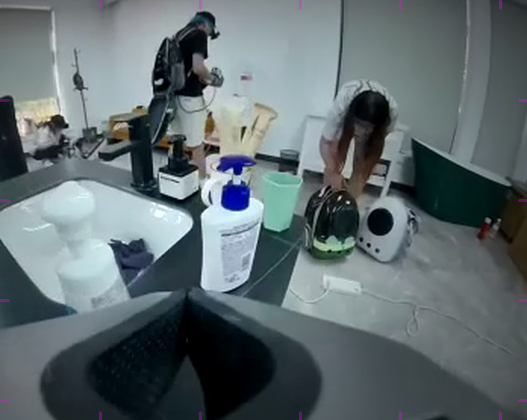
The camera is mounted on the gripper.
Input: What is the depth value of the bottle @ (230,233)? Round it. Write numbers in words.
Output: Twenty-four centimetres.
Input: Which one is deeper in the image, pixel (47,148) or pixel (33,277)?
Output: Pixel (47,148).
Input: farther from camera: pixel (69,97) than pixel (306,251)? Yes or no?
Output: Yes.
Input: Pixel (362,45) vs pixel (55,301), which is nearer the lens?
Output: Pixel (55,301).
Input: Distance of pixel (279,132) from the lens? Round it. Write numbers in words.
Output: Two hundred ninety-two centimetres.
